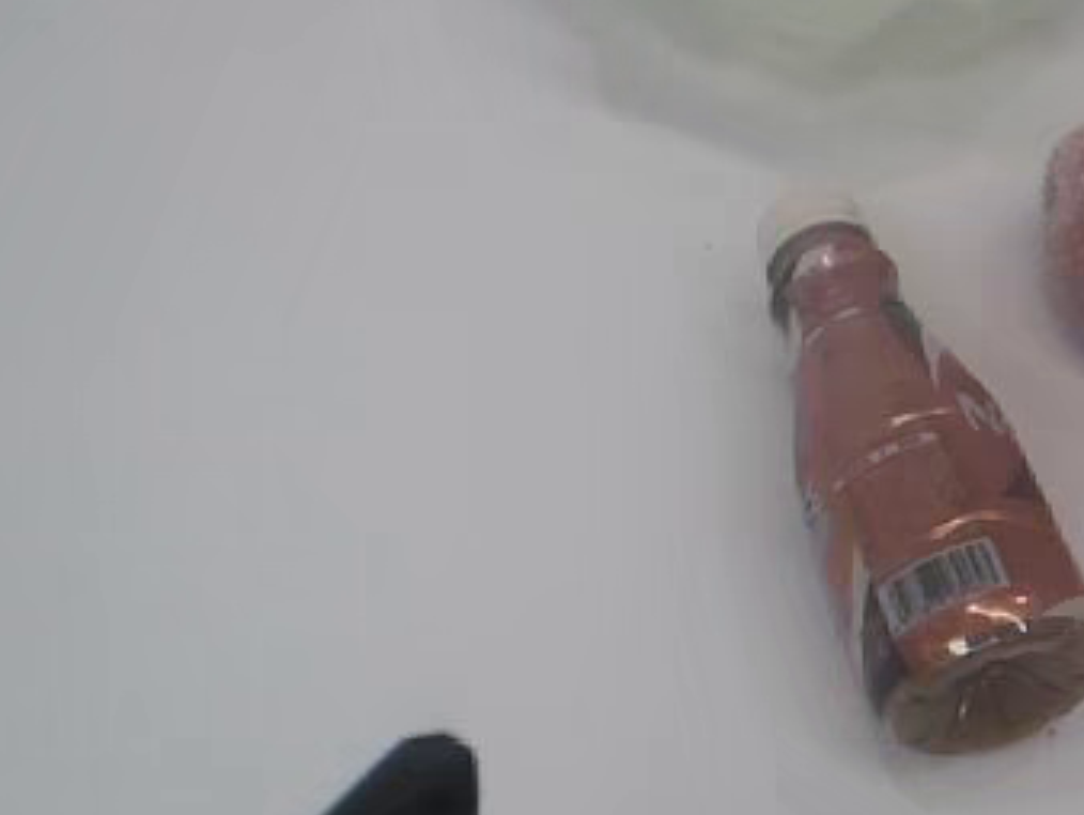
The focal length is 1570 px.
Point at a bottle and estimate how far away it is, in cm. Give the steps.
Pixel: (973, 627)
Edge pixels: (807, 513), (1006, 422)
Apparent size = √((1006 − 807)² + (513 − 422)²) = 219 px
Actual size ≈ 5.3 cm
Distance = focal length × actual size ÷ apparent size = 1570 × 5.3 ÷ 219 = 38.0 cm
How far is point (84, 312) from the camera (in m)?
0.467
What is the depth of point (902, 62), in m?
0.530
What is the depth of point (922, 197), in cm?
50.7
